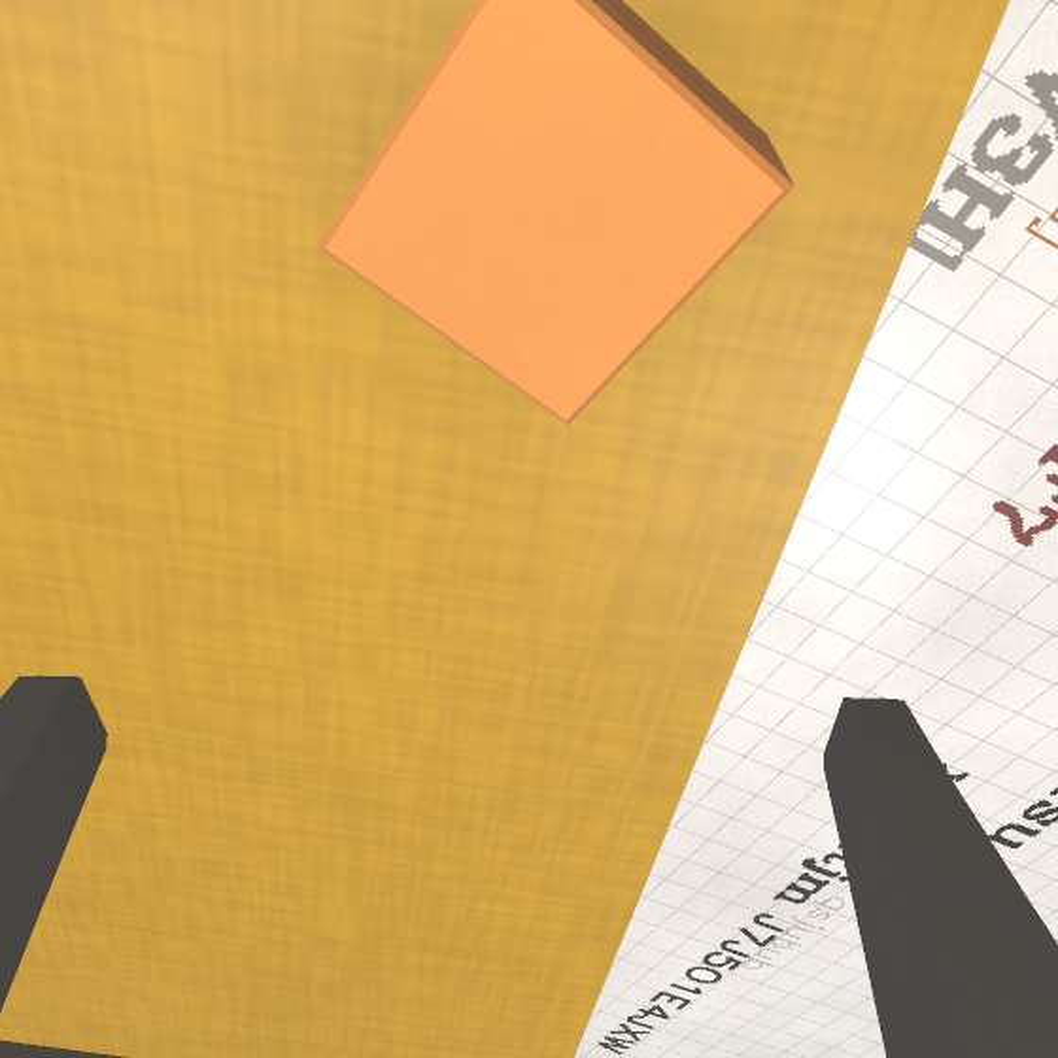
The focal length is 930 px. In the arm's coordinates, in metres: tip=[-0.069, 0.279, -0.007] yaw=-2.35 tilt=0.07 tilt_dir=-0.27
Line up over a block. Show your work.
Block: at (556, 193)
Spot straight below the gripper: (505, 436)
Gap right in the picture: about 0.009 m
Gap up in the picture: about 0.051 m
Picture right, in the arm's axes = (cos(yaw), sin(yaw)) = (cos(-2.35), sin(-2.35)) = (-0.703, -0.711)
Picture up, in the arm's axes = (-sin(yaw), cos(yaw)) = (0.711, -0.703)
Move = gap right * picture right + gap up * picture up = 0.009 * (-0.703, -0.711) + 0.051 * (0.711, -0.703) = (0.030, -0.042) m
Target = tip + move = (-0.069, 0.279) + (0.030, -0.042) = (-0.039, 0.237) m
Distance to move = sqrt(0.030^2 + (-0.042)^2) = 0.052 m
Lined up already (within 0.02 m)? 0.052 >= 0.02, so no
